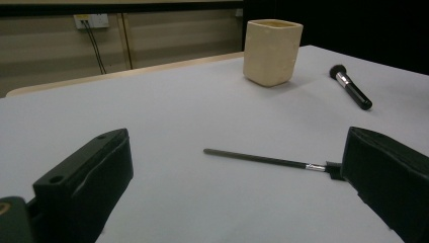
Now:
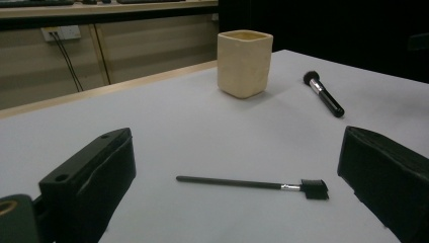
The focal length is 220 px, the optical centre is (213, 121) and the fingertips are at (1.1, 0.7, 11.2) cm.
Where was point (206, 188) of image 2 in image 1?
[231, 162]
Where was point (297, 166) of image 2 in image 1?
[322, 149]
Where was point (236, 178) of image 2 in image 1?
[261, 155]
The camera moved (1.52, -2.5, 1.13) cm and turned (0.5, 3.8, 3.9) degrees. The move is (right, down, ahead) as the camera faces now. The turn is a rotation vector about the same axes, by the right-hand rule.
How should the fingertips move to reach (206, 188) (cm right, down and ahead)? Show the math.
In image 1: (231, 162)
Lens distortion: small
Without the rotation = (231, 162) rotated by (-0.5, -3.8, -3.9) degrees = (219, 163)
Shift in y = 163 - 188 = -25 px
Pixels from centre = 163 - 121 = 42 px
Depth = (focal length * move down - pixels from centre * move ahead) / shift = (220 * (-2.5) - 42 * 1.13) / (-25) = (-550 - 47.46) / (-25) = -597.46 / (-25) = 23.9 cm
Right of the camera = (x - centre x) * depth / focal length = (206 - 213) * 23.9 / 220 = -0.8 cm
Down from the camera = (y - centre y) * depth / focal length = (188 - 121) * 23.9 / 220 = 7.3 cm
From the fingertips = (right, down, depth) - fingertips = (-0.8, 7.3, 23.9) - (1.1, 0.7, 11.2) = (-1.9, 6.6, 12.7) cm
Between the fingers? no
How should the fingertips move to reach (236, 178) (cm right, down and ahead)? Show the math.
In image 1: (261, 155)
Lens distortion: small
Without the rotation = (261, 155) rotated by (-0.5, -3.8, -3.9) degrees = (248, 154)
Shift in y = 154 - 178 = -24 px
Pixels from centre = 154 - 121 = 33 px
Depth = (focal length * move down - pixels from centre * move ahead) / shift = (220 * (-2.5) - 33 * 1.13) / (-24) = (-550 - 37.29) / (-24) = -587.29 / (-24) = 24.5 cm
Right of the camera = (x - centre x) * depth / focal length = (236 - 213) * 24.5 / 220 = 2.6 cm
Down from the camera = (y - centre y) * depth / focal length = (178 - 121) * 24.5 / 220 = 6.3 cm
From the fingertips = (right, down, depth) - fingertips = (2.6, 6.3, 24.5) - (1.1, 0.7, 11.2) = (1.5, 5.6, 13.3) cm
Between the fingers? no
